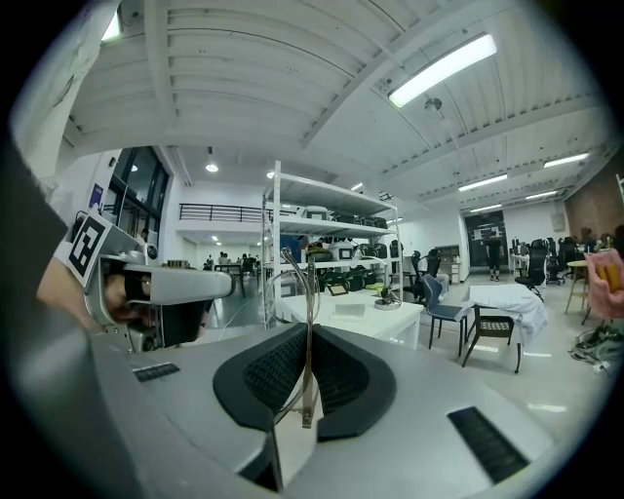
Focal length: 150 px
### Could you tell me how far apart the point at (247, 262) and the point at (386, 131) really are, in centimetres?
The point at (247, 262) and the point at (386, 131) sit about 560.6 cm from each other.

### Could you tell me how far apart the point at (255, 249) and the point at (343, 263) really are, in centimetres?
The point at (255, 249) and the point at (343, 263) sit about 583.3 cm from each other.

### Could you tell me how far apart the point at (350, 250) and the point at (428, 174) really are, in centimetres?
The point at (350, 250) and the point at (428, 174) sit about 292.6 cm from each other.

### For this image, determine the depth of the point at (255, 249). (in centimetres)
In this image, the depth of the point at (255, 249) is roughly 654.7 cm.

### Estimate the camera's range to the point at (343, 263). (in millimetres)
The estimated depth of the point at (343, 263) from the camera is 1510 mm.

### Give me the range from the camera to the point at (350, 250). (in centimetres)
In this image, the depth of the point at (350, 250) is roughly 186.1 cm.

